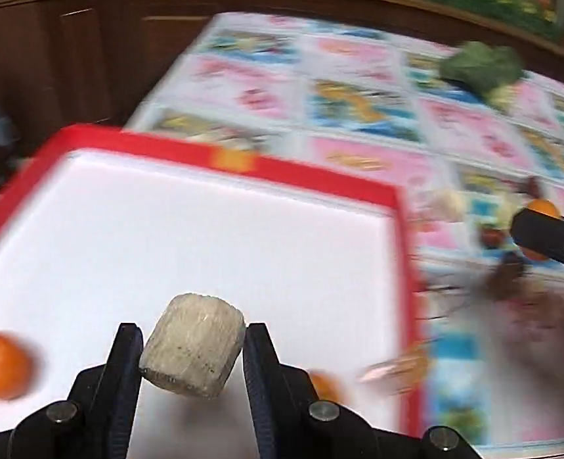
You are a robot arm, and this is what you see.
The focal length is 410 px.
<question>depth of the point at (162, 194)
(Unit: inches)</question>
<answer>About 11 inches</answer>
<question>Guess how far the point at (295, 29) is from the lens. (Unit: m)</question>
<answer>About 0.62 metres</answer>
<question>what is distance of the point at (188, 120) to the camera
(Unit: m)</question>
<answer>About 0.37 metres</answer>
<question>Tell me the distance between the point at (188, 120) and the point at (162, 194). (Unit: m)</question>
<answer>About 0.12 metres</answer>
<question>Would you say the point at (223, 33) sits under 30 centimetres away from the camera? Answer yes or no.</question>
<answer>No</answer>
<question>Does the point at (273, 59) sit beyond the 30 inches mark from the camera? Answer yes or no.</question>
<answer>No</answer>
